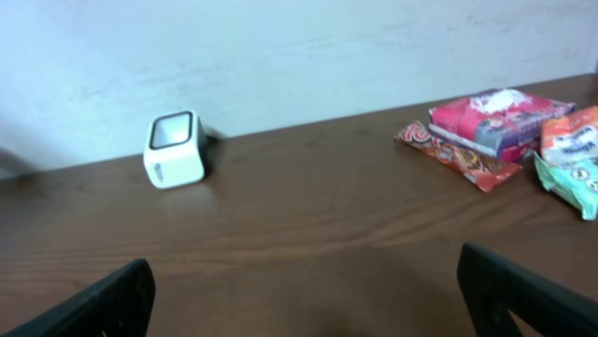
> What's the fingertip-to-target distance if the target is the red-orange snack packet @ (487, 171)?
34.6cm
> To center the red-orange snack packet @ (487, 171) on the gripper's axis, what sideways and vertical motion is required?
right: 22.4cm; down: 8.1cm
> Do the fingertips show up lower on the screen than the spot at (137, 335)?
no
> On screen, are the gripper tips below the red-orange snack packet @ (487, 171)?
yes
